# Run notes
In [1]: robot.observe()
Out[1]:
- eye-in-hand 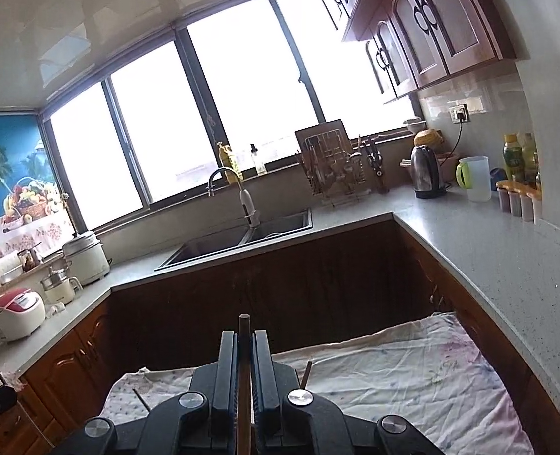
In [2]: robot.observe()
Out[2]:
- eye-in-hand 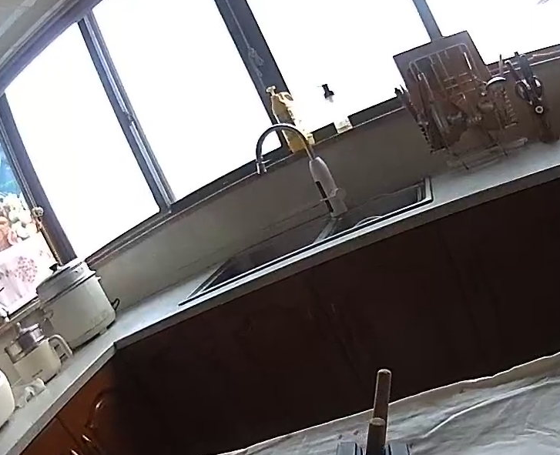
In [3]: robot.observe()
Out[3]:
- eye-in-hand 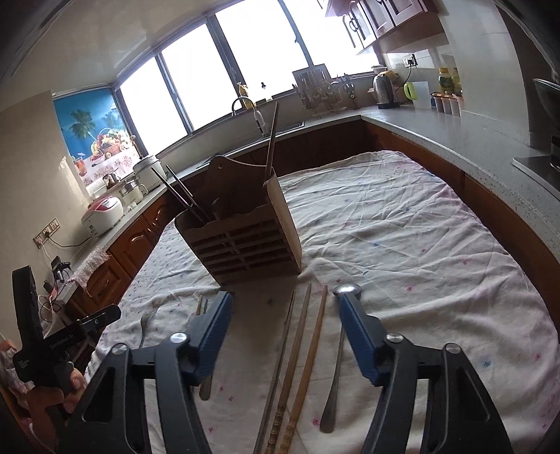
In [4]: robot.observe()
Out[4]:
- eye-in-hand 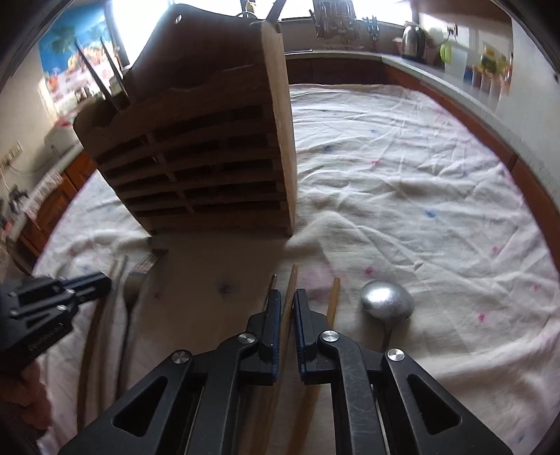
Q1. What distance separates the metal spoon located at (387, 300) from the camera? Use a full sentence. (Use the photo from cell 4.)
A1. The distance between the lens and the metal spoon located at (387, 300) is 0.11 m.

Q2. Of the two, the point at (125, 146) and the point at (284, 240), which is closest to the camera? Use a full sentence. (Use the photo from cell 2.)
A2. Between the point at (125, 146) and the point at (284, 240), the one closer to the camera is the point at (284, 240).

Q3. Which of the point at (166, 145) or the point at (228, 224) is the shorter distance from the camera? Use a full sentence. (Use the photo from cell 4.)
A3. For the point at (166, 145) versus the point at (228, 224), closer to the camera is the point at (166, 145).

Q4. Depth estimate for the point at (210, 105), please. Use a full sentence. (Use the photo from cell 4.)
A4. Relative to the camera, the point at (210, 105) sits at a depth of 0.08 m.

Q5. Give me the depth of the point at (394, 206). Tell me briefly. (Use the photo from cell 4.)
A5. The point at (394, 206) sits 0.16 m from the camera.

